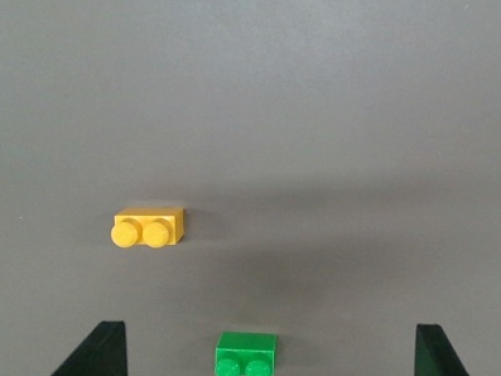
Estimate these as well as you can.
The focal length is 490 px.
how far left-right is the yellow block relative to the hand
Tell me briefly.
Answer: 0.137 metres to the left, approximately.
Suppose you drive the end effector forward by 0.22 metres. Would you still come up short of the yellow block?
Answer: yep
